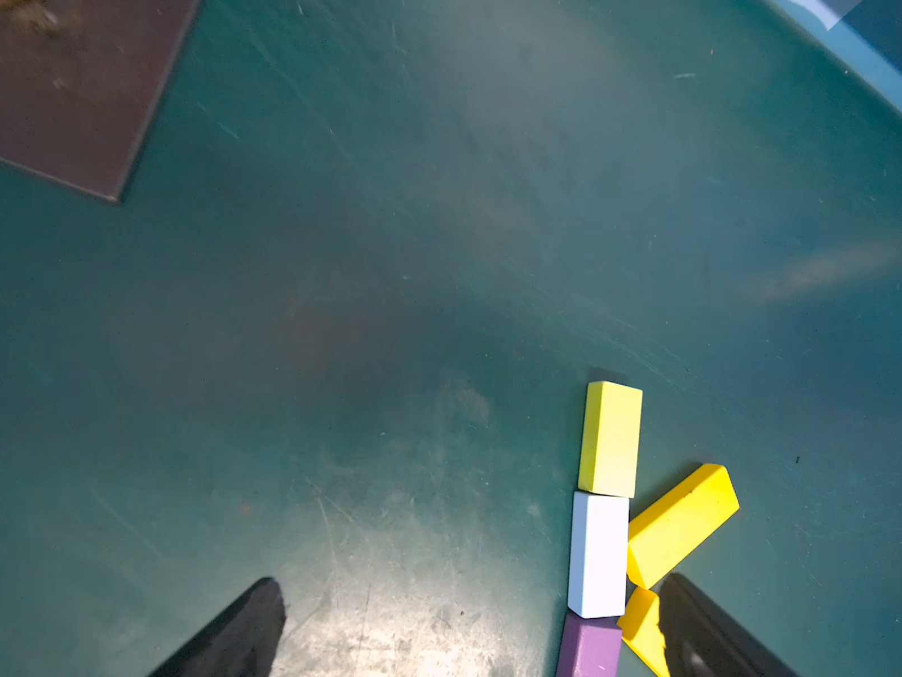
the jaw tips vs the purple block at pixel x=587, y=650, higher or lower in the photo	Higher.
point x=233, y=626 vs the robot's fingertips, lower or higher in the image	Lower.
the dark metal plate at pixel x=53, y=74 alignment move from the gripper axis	Left by 17 cm; up by 12 cm.
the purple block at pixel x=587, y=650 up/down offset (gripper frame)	Down by 13 cm.
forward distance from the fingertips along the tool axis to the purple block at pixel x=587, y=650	5 cm.
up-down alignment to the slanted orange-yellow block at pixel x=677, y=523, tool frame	Down by 10 cm.
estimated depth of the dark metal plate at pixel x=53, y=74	15 cm.
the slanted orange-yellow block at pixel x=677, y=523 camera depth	23 cm.
